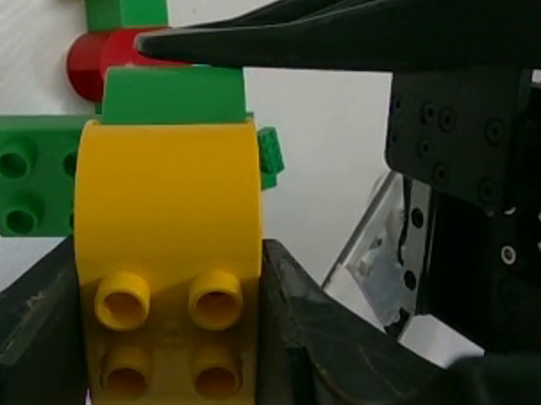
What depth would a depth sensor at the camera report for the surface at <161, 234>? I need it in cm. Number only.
12.1
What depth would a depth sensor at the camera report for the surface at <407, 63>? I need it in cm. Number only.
14.8
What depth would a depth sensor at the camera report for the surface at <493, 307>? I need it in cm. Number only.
19.7
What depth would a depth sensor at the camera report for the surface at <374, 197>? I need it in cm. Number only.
59.5
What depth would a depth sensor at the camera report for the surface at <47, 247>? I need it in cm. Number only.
35.8
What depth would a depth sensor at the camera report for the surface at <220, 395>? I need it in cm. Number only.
13.2
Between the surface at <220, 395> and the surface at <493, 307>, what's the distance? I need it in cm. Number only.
9.6
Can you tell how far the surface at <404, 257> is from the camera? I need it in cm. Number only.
22.5
